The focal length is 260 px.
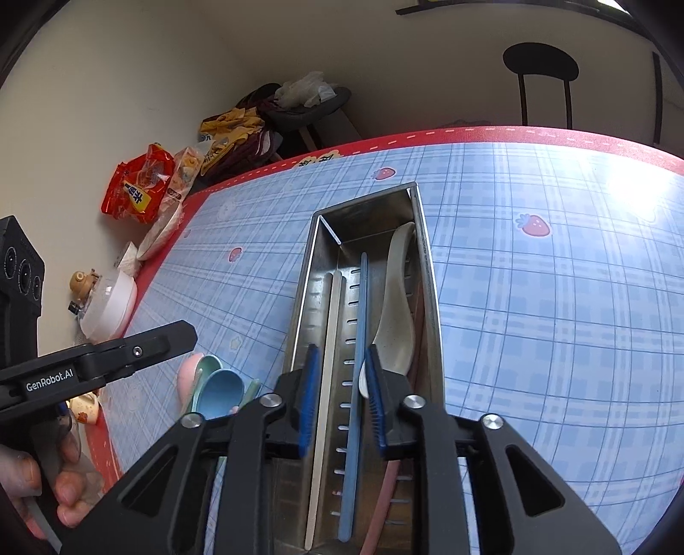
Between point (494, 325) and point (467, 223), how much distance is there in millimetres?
94

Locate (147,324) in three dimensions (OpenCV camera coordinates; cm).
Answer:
(-36.0, 7.5, 39.1)

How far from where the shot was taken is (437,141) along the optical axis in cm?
28.0

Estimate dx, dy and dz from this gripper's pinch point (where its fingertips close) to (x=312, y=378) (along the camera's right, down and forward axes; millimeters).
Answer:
(-12, 0, -32)

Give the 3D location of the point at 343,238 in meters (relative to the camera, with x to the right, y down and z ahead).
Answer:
(0.003, -0.042, 0.243)

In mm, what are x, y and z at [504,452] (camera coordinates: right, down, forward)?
(45, 46, 50)

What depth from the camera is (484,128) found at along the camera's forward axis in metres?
0.257

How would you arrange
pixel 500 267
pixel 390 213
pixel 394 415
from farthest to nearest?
pixel 390 213
pixel 500 267
pixel 394 415

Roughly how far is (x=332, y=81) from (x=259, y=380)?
112.2 centimetres

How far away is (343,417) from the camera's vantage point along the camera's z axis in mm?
159

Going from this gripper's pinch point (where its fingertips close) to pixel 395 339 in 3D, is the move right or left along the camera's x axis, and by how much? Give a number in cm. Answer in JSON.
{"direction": "right", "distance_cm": 3.4}

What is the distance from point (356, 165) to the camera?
0.328m

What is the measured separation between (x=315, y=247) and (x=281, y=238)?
11.6 centimetres

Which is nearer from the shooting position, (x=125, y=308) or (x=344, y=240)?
(x=344, y=240)

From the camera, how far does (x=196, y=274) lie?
378mm

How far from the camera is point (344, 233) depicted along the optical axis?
239 mm

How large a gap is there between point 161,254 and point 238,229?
33.8 centimetres

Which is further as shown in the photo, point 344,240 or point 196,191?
point 196,191

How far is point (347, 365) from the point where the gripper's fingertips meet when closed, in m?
0.055

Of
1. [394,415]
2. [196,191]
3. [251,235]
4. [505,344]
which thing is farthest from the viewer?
[196,191]

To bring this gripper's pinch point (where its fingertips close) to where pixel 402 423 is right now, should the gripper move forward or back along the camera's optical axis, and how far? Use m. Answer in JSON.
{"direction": "back", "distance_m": 0.057}

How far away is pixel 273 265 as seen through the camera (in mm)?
287

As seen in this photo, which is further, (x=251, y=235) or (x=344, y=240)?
(x=251, y=235)

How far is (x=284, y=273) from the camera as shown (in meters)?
0.271

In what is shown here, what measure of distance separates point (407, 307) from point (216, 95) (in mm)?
1194

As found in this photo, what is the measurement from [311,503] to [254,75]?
1.420 metres

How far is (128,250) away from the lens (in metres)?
0.559
